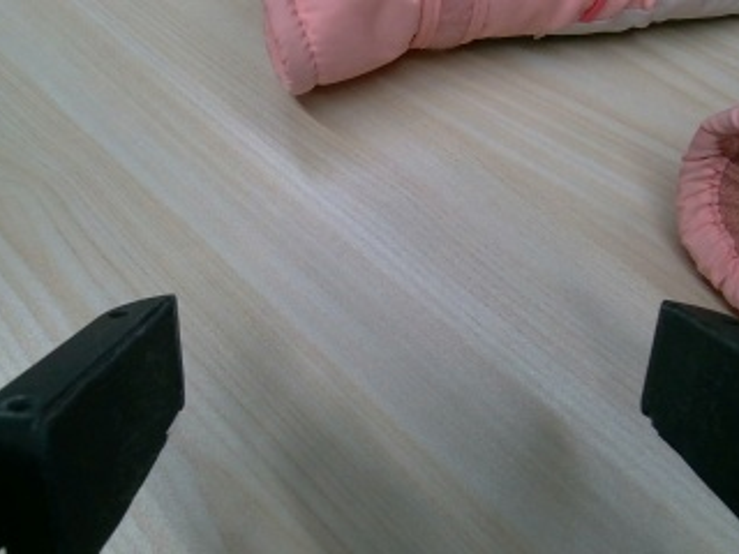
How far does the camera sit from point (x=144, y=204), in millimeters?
Estimated at 149 millimeters.
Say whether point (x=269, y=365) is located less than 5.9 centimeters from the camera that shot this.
No.
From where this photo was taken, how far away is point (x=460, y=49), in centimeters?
I'd say 17.4 centimeters.
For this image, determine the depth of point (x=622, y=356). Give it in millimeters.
126 millimeters, roughly.
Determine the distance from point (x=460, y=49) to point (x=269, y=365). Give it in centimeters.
Looks like 12.6 centimeters.
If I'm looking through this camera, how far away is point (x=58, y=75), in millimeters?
Point (x=58, y=75) sits about 173 millimeters away.
